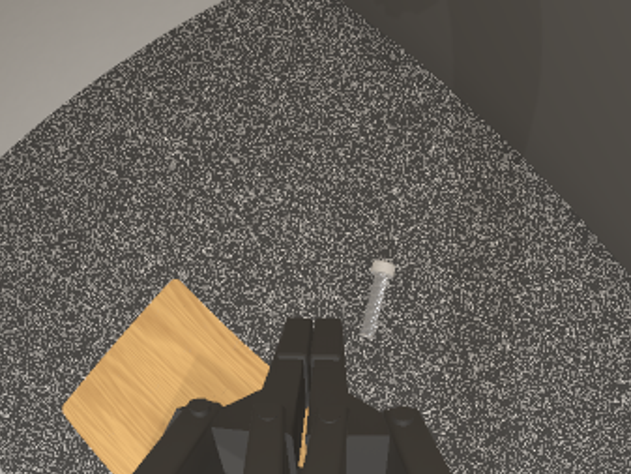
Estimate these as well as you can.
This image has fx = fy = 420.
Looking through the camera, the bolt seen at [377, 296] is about 421 millimeters away.
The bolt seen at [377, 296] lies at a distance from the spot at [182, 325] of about 213 millimeters.
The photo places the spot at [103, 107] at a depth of 535 millimeters.
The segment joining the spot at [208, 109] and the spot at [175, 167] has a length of 92 millimeters.
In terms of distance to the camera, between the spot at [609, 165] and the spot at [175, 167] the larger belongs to the spot at [175, 167].
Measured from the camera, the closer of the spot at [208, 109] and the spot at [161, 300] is the spot at [161, 300].
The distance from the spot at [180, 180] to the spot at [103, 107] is 190 millimeters.
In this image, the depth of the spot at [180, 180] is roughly 491 millimeters.
